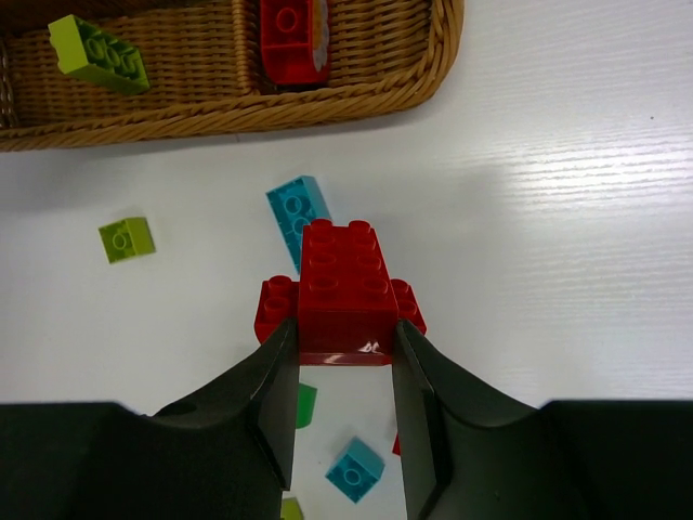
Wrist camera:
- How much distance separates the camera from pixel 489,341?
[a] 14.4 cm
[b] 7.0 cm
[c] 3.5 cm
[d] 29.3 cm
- d
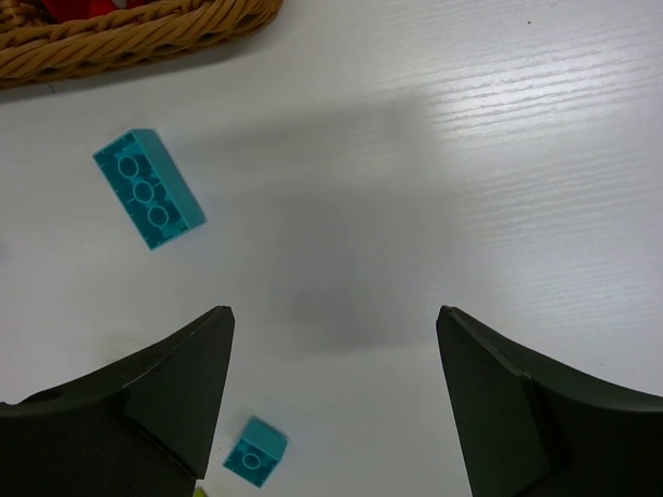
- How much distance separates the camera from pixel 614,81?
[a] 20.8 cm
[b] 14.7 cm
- a
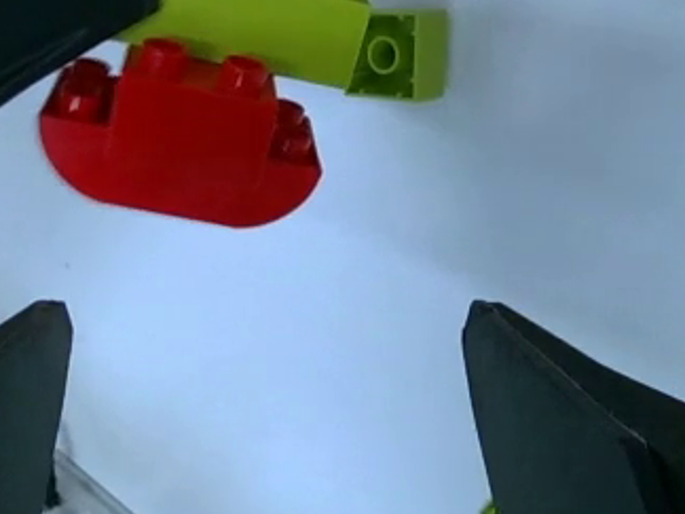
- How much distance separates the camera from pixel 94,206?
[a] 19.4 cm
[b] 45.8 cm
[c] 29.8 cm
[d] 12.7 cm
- b
